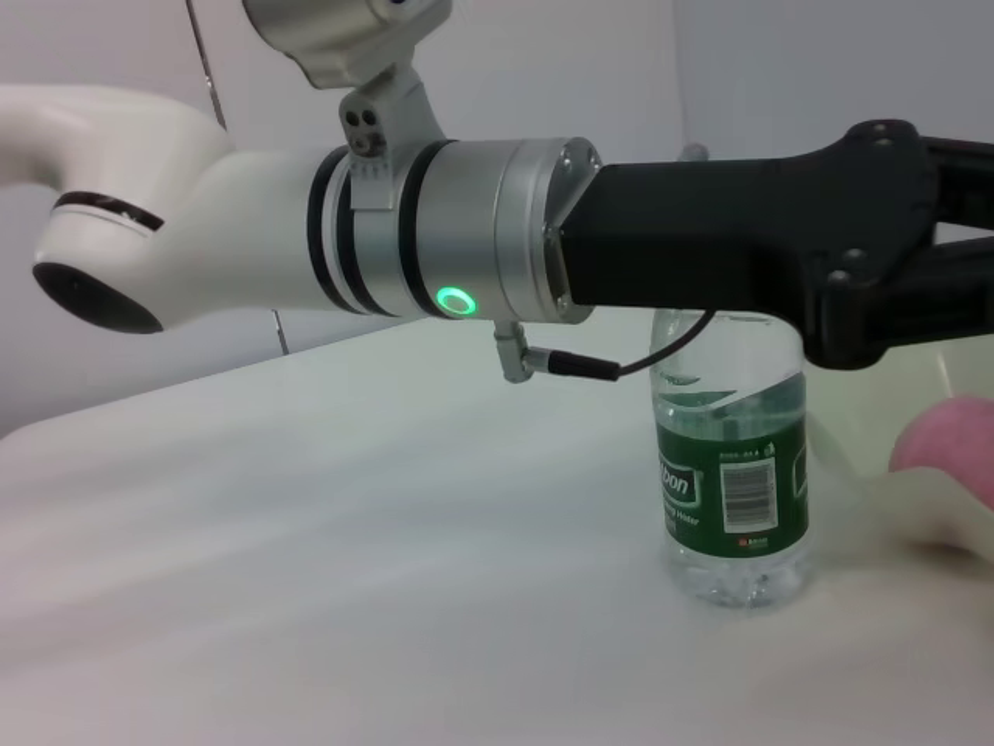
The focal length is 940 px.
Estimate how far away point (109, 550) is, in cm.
52.6
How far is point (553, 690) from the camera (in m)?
0.37
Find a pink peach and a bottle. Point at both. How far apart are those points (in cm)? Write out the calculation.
Pink peach: pixel (949, 463), depth ~ 38.4 cm
Bottle: pixel (732, 467), depth ~ 36.8 cm
Gap in the image plane ~ 9.1 cm
Depth gap = 38.4 - 36.8 = 1.6 cm
Straight-line distance = sqrt(gap in the image plane**2 + depth gap**2) = sqrt(9.1**2 + 1.6**2) = 9.2 cm
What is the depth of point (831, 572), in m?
0.41
